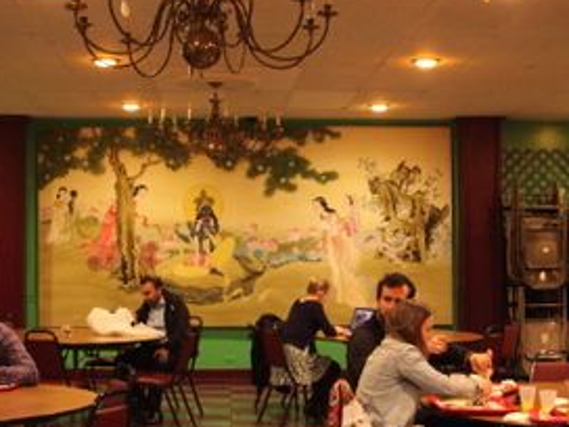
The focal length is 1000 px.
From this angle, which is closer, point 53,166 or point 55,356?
point 55,356

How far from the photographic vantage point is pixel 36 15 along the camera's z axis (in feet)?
21.1

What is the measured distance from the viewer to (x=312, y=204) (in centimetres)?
1155

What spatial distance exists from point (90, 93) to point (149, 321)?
2.26 metres

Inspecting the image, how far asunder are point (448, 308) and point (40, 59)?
581 cm

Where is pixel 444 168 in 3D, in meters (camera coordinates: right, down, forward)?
(1.85, -0.52, 11.71)

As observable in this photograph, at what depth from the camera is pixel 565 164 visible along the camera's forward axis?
1191cm

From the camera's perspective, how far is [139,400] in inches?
348

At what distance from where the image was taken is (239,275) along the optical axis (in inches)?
452

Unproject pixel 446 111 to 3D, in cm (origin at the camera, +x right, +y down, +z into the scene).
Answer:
(177, -110, 1106)

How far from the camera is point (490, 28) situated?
697 centimetres

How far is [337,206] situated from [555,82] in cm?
317

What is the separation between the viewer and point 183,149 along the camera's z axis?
11.6 m

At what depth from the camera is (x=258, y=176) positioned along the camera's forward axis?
11.6m

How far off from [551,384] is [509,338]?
346 centimetres

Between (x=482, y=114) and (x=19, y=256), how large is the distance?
5381 mm

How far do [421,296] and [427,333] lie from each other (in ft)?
22.6

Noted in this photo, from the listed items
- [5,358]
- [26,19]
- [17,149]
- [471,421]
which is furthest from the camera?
[17,149]

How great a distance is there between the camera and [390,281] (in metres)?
6.14

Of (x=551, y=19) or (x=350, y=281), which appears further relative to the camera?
(x=350, y=281)

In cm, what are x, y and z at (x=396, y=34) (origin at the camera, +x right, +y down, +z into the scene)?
(78, -125, 709)

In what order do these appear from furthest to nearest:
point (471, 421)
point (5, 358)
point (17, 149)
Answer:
point (17, 149) → point (5, 358) → point (471, 421)
